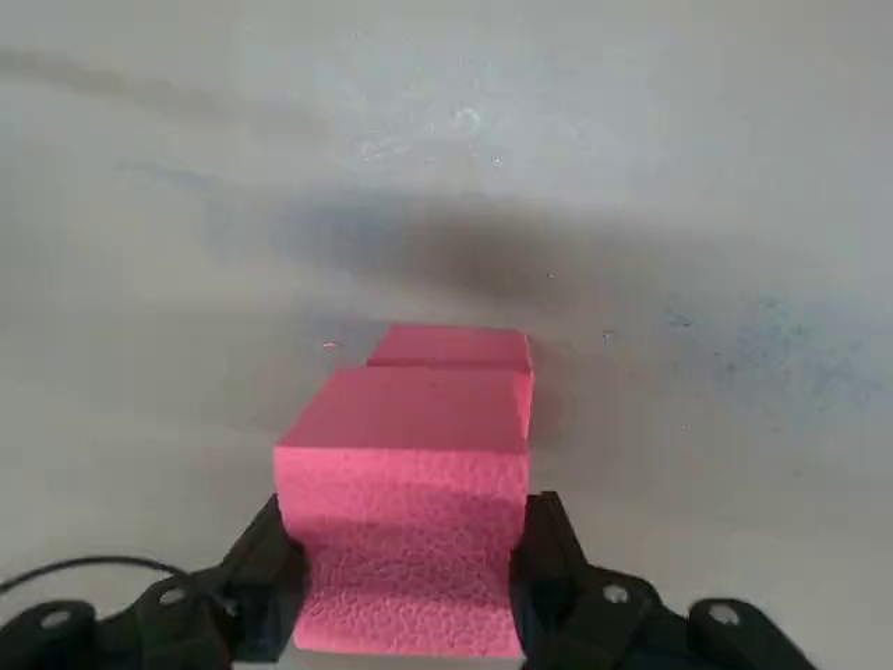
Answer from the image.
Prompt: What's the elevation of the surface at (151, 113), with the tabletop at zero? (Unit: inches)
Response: It's 0.0 inches up.

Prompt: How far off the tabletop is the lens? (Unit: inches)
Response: It's 9.5 inches up.

